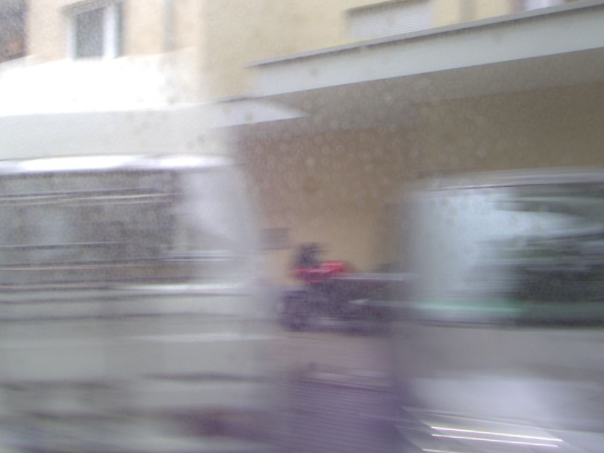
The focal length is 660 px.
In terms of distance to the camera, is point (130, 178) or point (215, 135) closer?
point (130, 178)

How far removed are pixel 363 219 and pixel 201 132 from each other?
7.13m

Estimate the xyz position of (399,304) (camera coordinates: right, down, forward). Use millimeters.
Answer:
(409, 319, 2798)

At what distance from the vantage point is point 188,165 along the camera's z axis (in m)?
3.09

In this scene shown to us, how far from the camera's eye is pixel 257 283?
3.07m

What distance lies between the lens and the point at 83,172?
3.03m

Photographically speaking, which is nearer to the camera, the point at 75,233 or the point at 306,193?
the point at 75,233

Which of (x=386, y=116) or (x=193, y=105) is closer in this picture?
(x=193, y=105)

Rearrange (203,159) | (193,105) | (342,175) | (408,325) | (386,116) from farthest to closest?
(342,175) > (386,116) > (193,105) > (203,159) > (408,325)

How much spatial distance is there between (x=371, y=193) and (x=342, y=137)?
1.01 meters

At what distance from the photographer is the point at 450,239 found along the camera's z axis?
9.01 ft

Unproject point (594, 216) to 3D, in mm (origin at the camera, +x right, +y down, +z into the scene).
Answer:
(1285, -40, 2984)

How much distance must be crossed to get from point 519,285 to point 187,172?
1.87 m

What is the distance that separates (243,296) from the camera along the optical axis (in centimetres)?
286

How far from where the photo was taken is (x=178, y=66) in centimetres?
341

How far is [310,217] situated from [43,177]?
772 centimetres

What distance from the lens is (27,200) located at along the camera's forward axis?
3.06 m

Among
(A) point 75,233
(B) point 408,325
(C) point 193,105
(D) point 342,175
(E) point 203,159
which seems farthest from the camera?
(D) point 342,175

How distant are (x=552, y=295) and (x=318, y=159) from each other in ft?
21.3

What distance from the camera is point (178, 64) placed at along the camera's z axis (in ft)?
11.2

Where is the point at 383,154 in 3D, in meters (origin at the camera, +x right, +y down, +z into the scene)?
(1.22, -1.04, 10.03)

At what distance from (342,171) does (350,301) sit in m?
2.19

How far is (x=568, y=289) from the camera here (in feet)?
14.3
